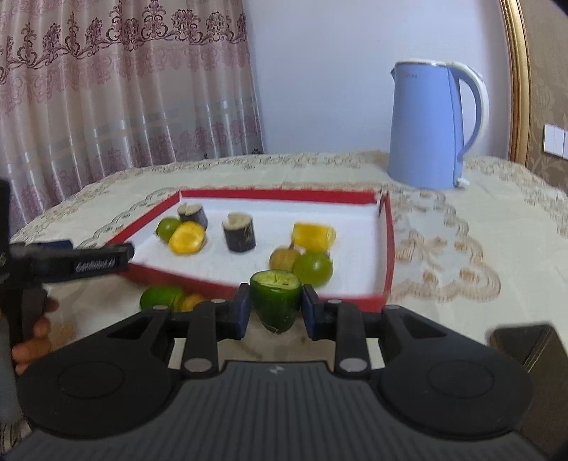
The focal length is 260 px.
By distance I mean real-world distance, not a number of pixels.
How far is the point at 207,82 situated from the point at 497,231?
1.331m

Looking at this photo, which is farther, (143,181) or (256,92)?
(256,92)

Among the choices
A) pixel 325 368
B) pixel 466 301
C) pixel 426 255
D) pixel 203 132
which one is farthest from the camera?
pixel 203 132

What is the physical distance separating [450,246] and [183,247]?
31.5 cm

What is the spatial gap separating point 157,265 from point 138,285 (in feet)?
0.126

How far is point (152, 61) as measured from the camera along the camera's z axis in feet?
2.899

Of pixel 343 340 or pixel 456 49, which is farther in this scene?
pixel 456 49

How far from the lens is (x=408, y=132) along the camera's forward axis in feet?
1.348

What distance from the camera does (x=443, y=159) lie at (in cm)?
38.9

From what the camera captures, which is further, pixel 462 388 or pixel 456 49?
pixel 456 49

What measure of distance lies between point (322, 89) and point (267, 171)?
0.799 meters

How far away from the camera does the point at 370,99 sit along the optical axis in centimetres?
103.0

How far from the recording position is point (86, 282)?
269mm

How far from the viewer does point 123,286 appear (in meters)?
0.260

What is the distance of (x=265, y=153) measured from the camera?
1493 millimetres

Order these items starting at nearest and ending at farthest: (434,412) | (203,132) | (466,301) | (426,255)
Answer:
(434,412)
(466,301)
(426,255)
(203,132)

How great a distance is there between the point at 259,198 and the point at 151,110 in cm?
93.7

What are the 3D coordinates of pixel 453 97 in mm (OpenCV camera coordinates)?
(305, -219, 339)

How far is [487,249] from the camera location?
0.244 metres

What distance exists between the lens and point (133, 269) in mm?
250

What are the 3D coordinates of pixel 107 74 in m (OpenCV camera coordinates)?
(-0.676, -0.601, 0.772)

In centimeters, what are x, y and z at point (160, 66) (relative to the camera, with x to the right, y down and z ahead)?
(-49.9, -68.5, 91.4)

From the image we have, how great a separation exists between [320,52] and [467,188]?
986 mm
